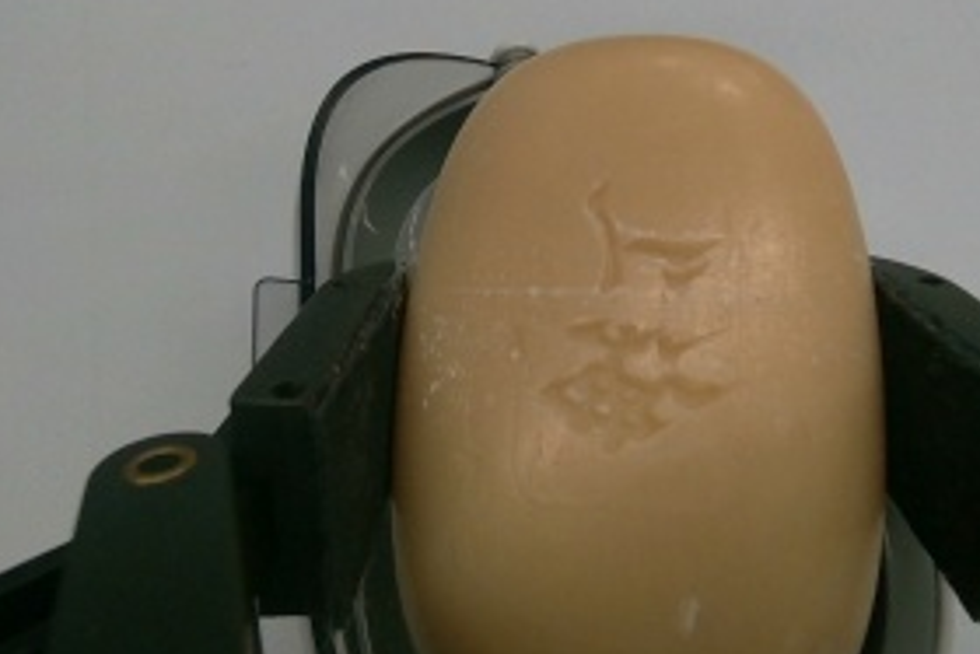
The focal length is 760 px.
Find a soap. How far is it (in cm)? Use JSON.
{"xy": [642, 480], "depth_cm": 7.3}
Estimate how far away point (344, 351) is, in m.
0.08
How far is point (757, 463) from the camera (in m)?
0.07
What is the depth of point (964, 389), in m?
0.07
